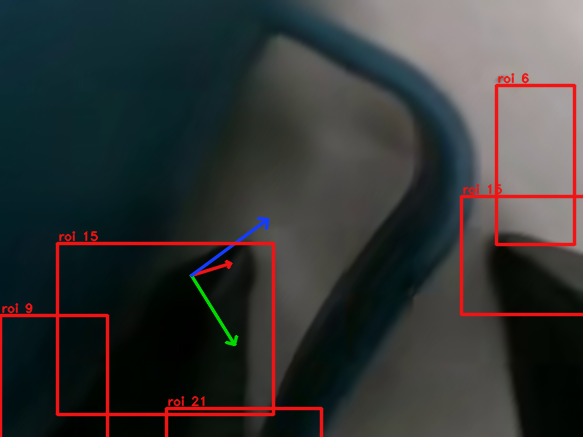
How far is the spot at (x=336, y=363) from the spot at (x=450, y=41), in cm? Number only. 4.0
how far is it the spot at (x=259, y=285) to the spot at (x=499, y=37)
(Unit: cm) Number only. 4.1
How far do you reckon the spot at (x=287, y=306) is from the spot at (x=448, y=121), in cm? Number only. 2.9
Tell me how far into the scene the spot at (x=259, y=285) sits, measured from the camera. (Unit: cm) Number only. 10.1
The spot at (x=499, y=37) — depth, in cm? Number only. 9.7
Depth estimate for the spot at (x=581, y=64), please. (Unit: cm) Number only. 9.6
